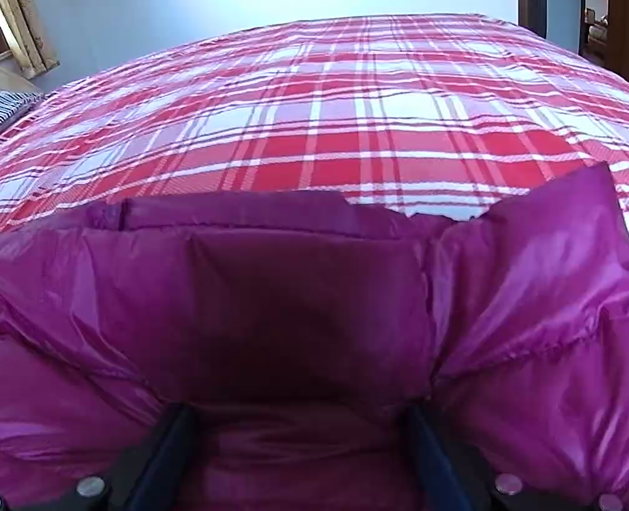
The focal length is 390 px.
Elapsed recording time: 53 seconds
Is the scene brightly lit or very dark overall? Brightly lit overall
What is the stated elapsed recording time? The stated elapsed recording time is 53 seconds.
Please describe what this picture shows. The picture shows a shiny, padded purple garment held between two dark gripper fingers, with a bed covered in red and white plaid fabric behind it.
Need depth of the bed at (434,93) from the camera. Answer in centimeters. 34.3 cm
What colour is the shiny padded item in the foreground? Purple or magenta
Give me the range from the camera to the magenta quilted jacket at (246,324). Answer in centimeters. 11.2 cm
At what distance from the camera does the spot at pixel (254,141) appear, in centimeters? 29.7 cm
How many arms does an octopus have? An octopus has eight arms.
